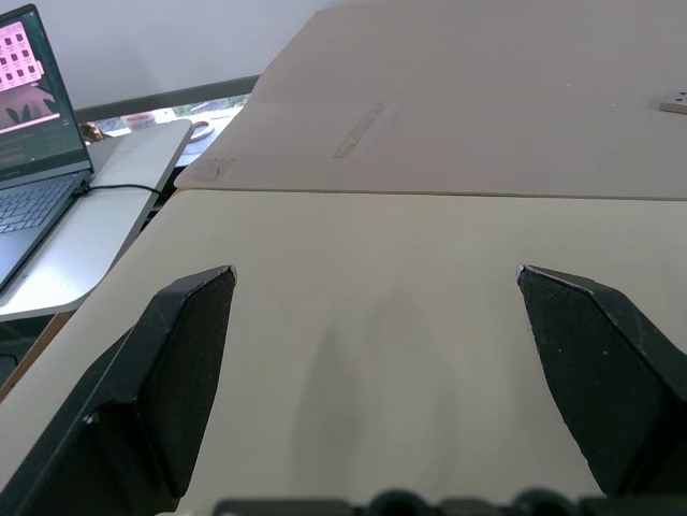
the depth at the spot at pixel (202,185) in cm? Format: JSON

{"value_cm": 27.2}

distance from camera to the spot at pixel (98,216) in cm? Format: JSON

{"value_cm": 52.8}

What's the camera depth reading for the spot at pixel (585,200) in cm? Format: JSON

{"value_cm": 17.8}

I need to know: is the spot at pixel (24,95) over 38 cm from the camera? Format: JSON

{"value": true}

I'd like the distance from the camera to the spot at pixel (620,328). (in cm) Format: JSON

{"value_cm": 6.8}

